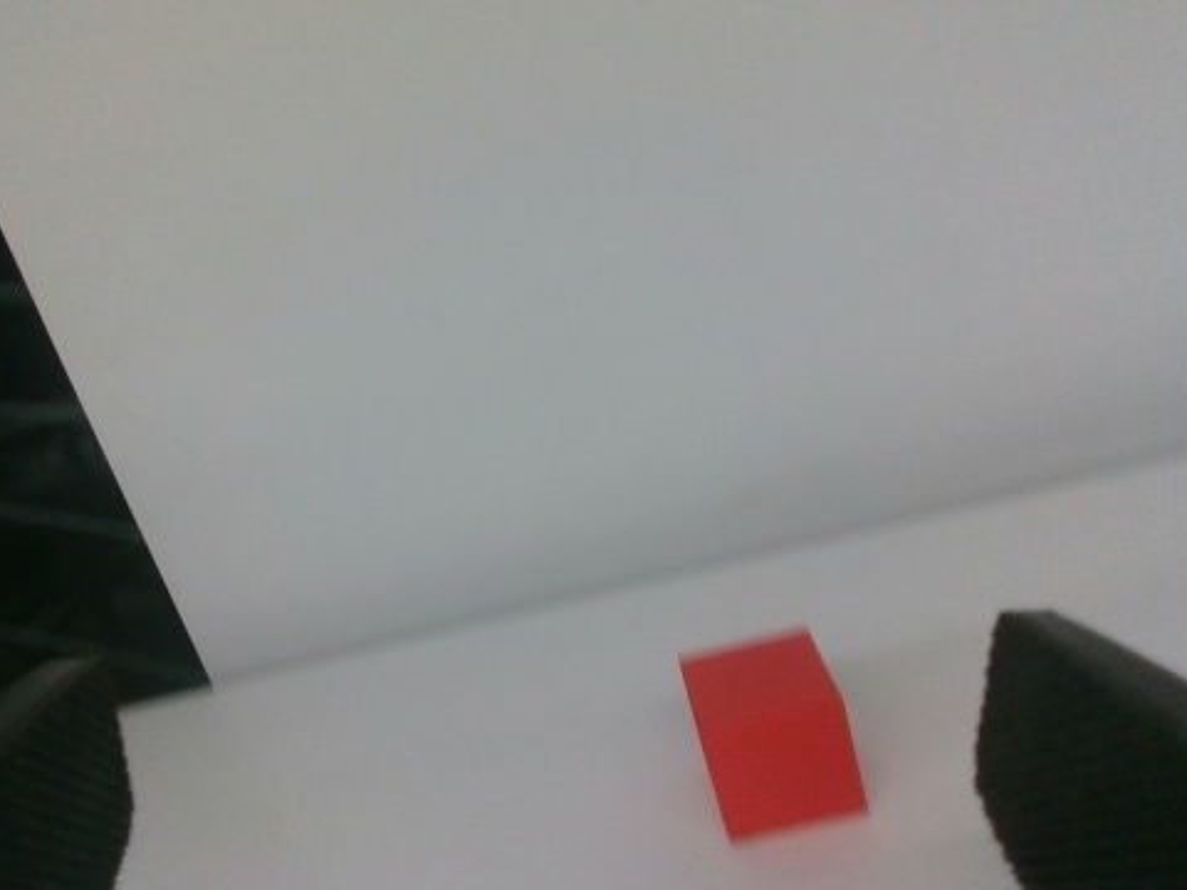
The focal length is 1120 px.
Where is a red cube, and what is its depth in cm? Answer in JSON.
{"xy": [777, 733], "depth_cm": 38.0}
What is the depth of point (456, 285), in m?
0.568
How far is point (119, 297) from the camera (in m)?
0.574
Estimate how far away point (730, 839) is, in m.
0.396
